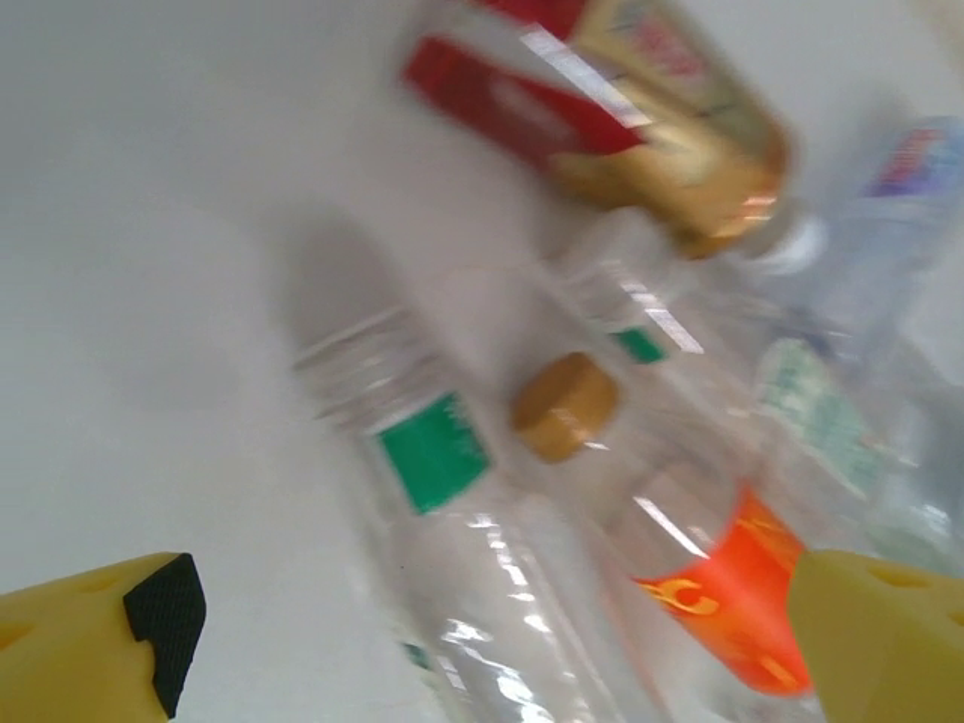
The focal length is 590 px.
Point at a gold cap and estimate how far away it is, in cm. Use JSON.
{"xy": [564, 407], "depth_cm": 19.6}
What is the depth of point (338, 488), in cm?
20.0
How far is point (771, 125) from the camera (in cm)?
21.3
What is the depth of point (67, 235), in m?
0.169
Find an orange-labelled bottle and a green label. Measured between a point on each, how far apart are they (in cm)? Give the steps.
Orange-labelled bottle: at (725, 588), depth ≈ 20.4 cm
Green label: at (437, 452), depth ≈ 16.7 cm
Offset across the image ≈ 11.0 cm
Depth offset = 20.4 - 16.7 = 3.7 cm
Total distance = √(offset across the image² + depth offset²) = √(11.0² + 3.7²) = 11.6 cm
